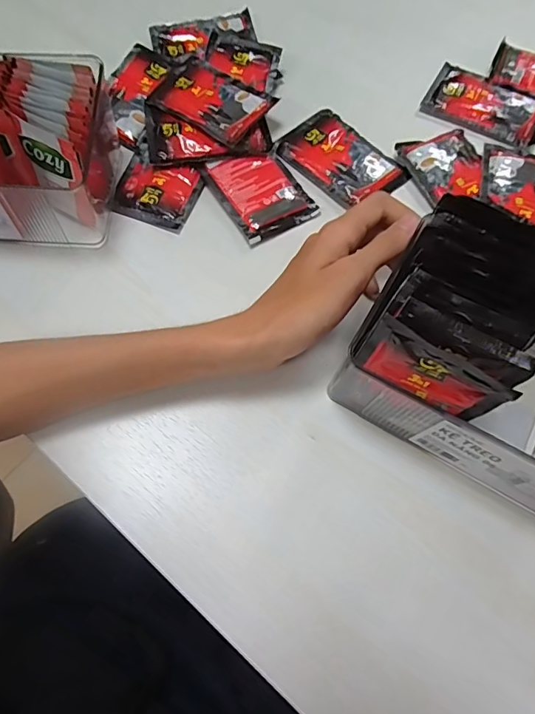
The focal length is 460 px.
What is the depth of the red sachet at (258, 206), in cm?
37.7
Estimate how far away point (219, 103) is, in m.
0.394
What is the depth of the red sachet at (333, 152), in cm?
39.1
